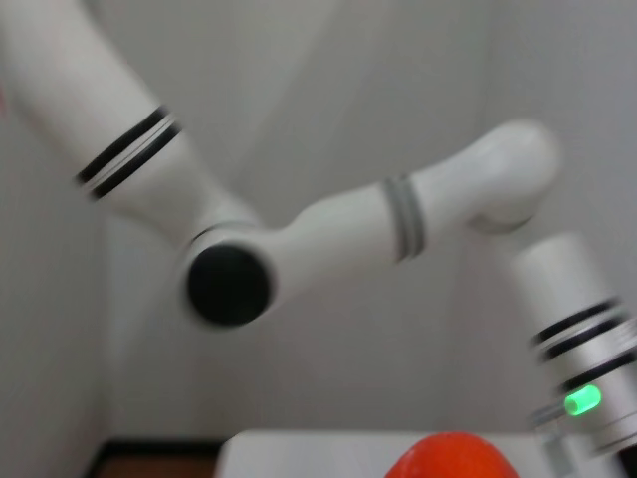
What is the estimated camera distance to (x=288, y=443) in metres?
0.803

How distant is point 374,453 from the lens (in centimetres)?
79.3
